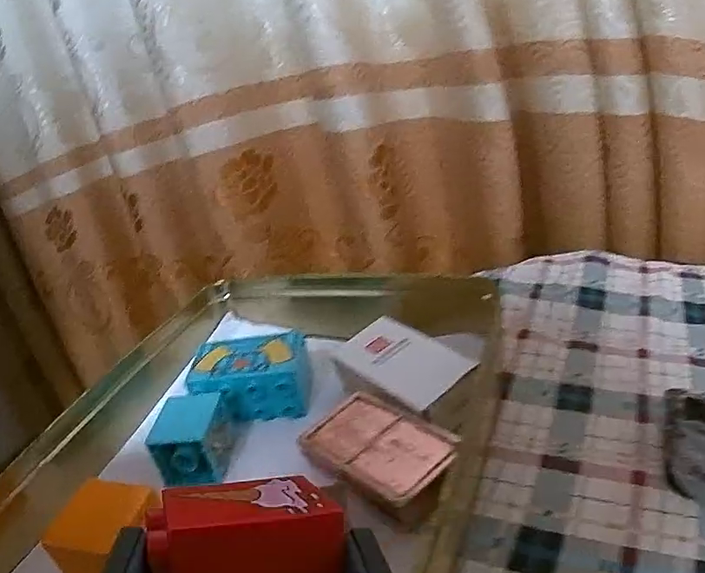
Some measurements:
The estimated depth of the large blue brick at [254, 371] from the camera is 27.1 centimetres.
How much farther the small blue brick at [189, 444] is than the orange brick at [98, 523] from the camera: 6.1 centimetres.
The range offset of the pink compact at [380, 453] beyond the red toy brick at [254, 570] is 11.8 centimetres.
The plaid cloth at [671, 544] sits 17.8 centimetres from the camera.
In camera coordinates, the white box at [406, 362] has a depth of 26.1 centimetres.
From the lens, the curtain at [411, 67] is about 52.7 centimetres away.
